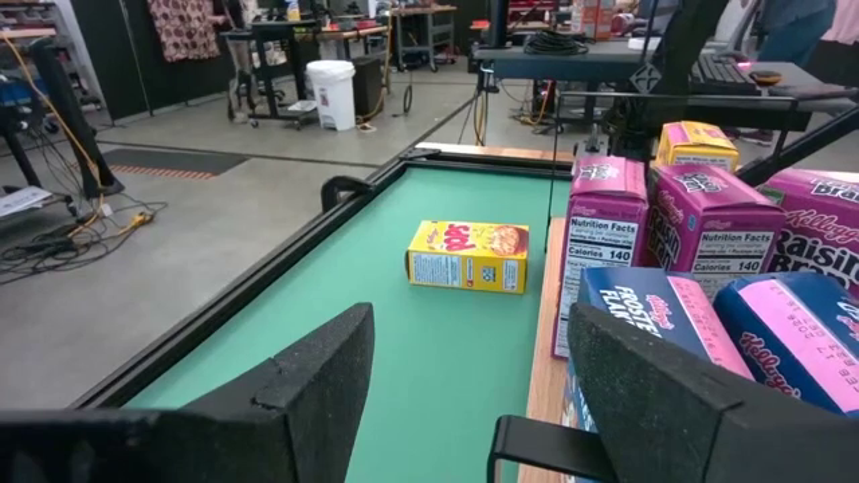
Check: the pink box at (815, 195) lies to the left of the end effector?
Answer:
no
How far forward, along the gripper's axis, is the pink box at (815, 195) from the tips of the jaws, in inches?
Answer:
5.7 inches
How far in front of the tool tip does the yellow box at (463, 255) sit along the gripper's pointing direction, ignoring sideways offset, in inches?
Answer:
12.0 inches
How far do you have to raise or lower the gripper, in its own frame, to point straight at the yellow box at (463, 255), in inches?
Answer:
down by 4.0 inches
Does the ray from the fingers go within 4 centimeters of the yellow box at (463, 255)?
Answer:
no
